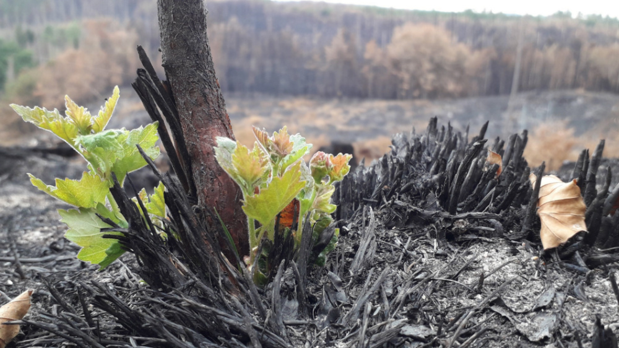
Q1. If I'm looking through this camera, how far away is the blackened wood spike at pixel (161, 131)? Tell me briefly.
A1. 16.1 in from the camera.

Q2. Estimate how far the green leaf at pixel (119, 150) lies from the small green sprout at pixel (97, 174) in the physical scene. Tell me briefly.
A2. My estimate is 1.2 in.

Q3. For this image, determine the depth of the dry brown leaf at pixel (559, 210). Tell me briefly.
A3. Somewhere near 16.0 in.

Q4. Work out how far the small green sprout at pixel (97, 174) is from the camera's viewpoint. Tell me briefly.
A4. Looks like 14.8 in.

